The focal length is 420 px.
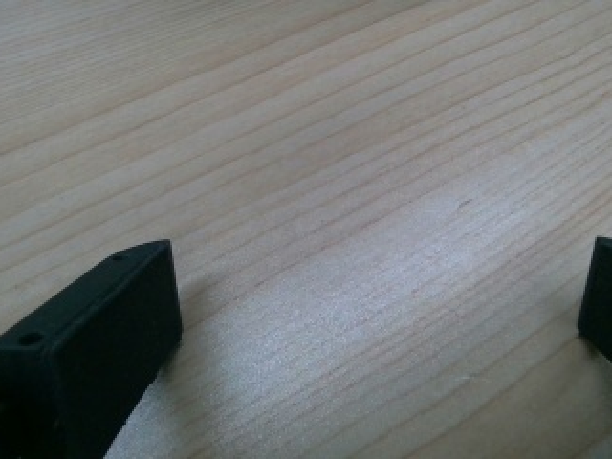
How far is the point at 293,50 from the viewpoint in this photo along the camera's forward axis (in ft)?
0.56

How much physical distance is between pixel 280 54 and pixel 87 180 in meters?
0.09

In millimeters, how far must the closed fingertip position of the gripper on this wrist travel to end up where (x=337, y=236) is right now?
24

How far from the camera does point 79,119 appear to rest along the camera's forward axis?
0.16 m

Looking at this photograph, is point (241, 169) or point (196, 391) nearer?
point (196, 391)

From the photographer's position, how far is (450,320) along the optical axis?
0.398 ft

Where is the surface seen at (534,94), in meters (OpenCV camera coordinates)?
(0.089, -0.053, 0.156)

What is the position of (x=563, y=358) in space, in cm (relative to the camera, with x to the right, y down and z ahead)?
(7.4, 3.7, 11.4)

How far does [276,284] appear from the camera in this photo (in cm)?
12.9

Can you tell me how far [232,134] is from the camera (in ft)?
0.51

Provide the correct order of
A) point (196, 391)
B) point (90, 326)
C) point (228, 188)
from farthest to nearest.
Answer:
point (228, 188)
point (196, 391)
point (90, 326)

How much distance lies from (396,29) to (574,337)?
13.6 centimetres

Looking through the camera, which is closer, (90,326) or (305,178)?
(90,326)

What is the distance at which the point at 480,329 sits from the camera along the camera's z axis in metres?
0.12

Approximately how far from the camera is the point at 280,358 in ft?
0.39

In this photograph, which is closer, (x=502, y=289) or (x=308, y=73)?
(x=502, y=289)

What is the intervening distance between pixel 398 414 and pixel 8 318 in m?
0.12

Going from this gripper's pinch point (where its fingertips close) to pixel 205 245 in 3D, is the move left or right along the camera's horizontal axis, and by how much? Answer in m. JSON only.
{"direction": "left", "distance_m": 0.050}

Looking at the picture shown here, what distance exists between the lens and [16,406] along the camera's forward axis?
0.198 ft

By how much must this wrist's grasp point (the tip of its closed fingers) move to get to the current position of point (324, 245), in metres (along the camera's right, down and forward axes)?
(-0.012, -0.002, 0.021)

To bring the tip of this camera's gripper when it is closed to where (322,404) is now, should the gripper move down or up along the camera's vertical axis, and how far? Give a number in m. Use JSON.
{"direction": "down", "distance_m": 0.040}

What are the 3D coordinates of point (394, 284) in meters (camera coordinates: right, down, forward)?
(0.028, 0.017, 0.127)

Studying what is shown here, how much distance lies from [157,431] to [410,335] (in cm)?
7.4

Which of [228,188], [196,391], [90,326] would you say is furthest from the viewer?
[228,188]

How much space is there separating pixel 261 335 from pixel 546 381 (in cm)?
8.2

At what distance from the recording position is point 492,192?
0.456 feet

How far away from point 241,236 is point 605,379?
116 millimetres
